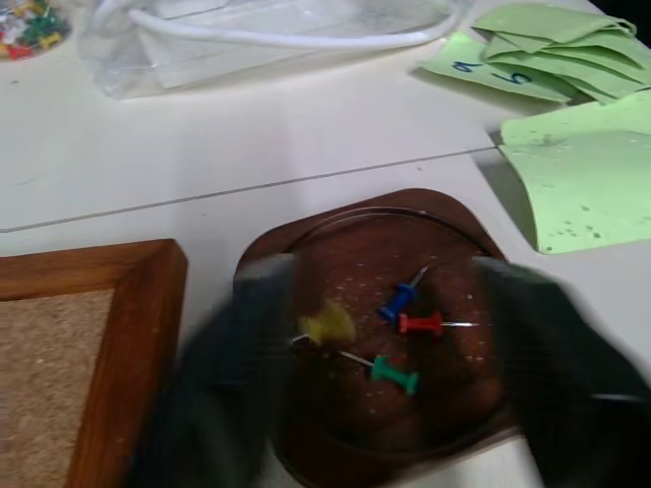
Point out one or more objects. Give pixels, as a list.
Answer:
- dark reddish-brown tray [337,244]

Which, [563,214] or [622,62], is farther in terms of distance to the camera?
[622,62]

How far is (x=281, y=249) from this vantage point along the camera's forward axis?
14.7cm

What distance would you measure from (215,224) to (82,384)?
7.9cm

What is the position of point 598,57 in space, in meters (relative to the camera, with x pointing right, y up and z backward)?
(0.152, 0.102, -0.216)

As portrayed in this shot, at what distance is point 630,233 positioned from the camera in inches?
6.12

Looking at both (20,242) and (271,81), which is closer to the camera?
(20,242)

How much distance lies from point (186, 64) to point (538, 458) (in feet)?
0.798

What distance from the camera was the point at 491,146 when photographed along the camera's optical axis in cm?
19.7

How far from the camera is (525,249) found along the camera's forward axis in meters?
0.153

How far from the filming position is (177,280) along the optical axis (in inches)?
5.74

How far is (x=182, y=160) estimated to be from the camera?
0.204 meters

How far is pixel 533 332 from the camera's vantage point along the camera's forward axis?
0.069 metres

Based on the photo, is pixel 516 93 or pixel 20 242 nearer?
pixel 20 242

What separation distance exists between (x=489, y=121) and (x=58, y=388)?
221mm

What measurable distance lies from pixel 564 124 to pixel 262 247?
14.9cm

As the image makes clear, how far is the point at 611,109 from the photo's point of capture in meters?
0.191

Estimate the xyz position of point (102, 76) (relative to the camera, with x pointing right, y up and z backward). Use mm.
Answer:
(-132, 101, -238)
